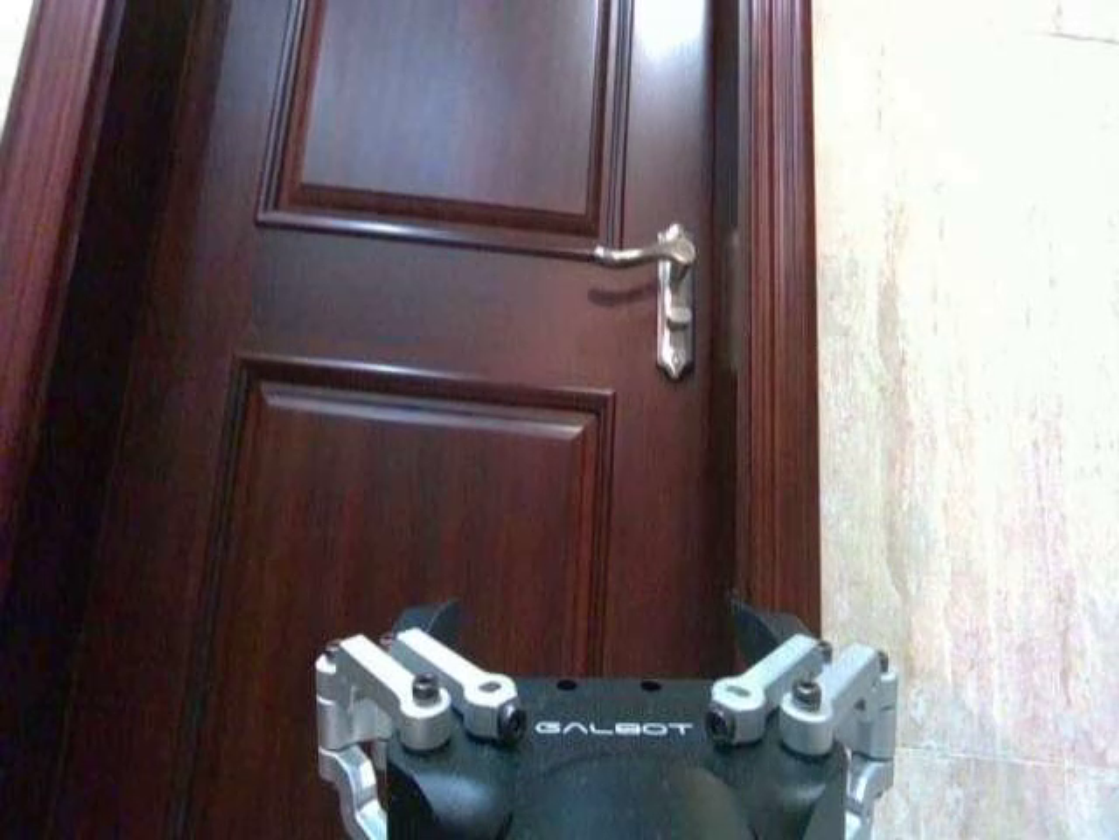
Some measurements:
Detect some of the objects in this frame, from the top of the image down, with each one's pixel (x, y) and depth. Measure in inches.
silver metal door handle: [674, 251], 27.3 in
dark red wooden door: [427, 315], 27.0 in

